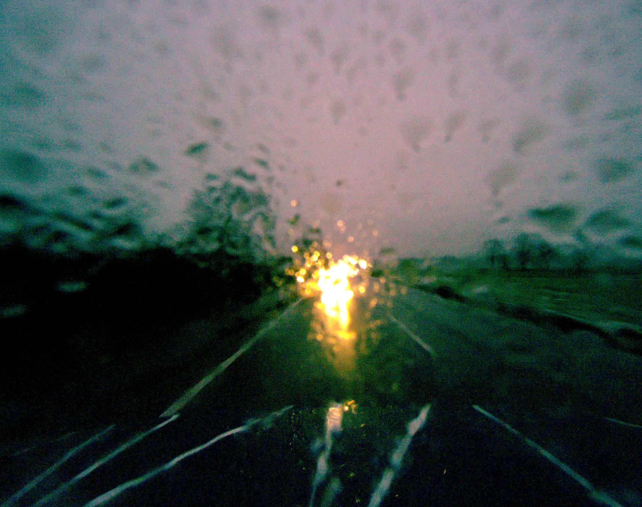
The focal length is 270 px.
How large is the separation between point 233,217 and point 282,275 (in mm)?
9343

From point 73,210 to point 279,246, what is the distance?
60.2 feet

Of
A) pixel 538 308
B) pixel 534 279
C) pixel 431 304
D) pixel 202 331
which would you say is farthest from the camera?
pixel 534 279

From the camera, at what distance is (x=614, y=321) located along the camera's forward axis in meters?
10.9

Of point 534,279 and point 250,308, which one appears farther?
point 534,279

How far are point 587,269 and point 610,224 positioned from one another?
102 metres

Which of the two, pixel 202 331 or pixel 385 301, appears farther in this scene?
pixel 385 301

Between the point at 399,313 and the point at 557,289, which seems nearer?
the point at 399,313

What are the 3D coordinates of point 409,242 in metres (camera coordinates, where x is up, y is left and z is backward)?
(0.10, -0.81, -2.44)

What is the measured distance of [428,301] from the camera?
12.3 meters

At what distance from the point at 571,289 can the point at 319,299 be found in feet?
91.2

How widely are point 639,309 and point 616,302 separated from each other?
312cm

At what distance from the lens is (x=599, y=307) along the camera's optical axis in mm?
14683

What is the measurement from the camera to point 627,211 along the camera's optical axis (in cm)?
159

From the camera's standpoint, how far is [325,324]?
769 centimetres

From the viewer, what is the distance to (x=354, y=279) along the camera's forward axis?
31535mm

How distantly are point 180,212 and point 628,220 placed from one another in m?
27.0

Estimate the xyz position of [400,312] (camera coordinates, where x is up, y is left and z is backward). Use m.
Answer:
(-2.09, -2.82, -9.33)

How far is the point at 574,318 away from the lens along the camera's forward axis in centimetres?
1158

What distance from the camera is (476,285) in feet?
104

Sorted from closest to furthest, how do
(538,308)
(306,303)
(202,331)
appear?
(202,331) < (306,303) < (538,308)

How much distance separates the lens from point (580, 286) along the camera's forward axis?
1124 inches

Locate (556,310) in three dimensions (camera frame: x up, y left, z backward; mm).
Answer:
(-3117, -12916, -13860)
